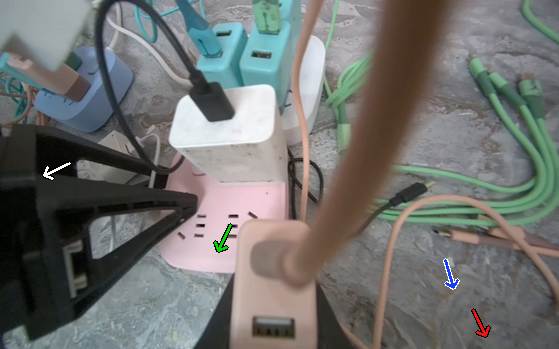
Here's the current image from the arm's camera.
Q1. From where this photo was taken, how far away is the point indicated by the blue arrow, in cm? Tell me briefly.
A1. 12.4 centimeters.

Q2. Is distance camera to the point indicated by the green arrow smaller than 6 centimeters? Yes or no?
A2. no

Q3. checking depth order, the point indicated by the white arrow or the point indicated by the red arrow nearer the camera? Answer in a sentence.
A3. It's the point indicated by the white arrow.

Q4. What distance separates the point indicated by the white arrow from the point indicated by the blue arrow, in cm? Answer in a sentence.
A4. My estimate is 22.4 centimeters.

